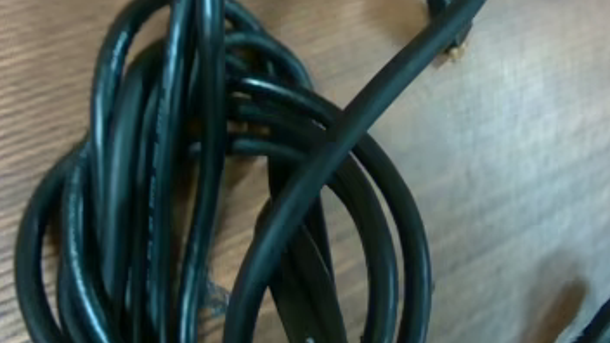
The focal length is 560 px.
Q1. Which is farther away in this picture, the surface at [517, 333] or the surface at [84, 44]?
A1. It would be the surface at [517, 333].

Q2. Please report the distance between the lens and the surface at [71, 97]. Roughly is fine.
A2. Looks like 14 centimetres.

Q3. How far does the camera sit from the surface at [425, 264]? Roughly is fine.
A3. Looks like 14 centimetres.

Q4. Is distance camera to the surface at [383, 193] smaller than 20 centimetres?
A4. yes

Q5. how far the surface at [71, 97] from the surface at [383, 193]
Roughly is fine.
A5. Just about 8 centimetres.

